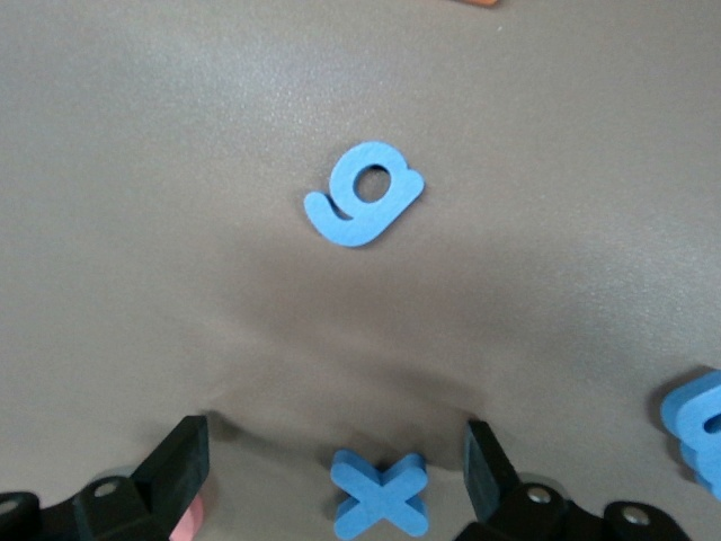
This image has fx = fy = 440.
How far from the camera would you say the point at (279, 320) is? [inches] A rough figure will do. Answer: 6 in
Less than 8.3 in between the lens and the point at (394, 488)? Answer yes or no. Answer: yes
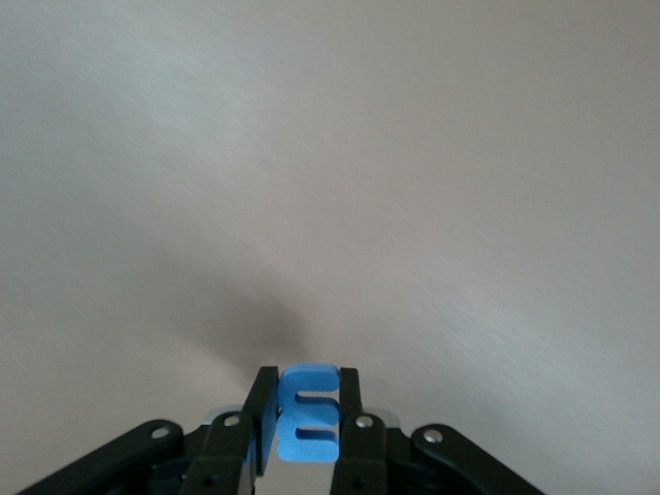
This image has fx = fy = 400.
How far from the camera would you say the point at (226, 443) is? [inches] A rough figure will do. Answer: 4 in
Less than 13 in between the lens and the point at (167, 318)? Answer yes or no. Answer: yes
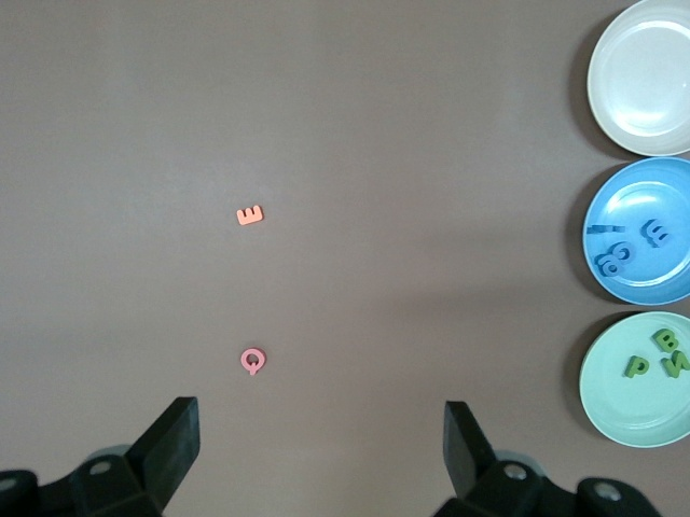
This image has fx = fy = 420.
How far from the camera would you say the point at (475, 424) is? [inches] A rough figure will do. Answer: 5 in
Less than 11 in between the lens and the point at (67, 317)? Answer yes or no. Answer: no
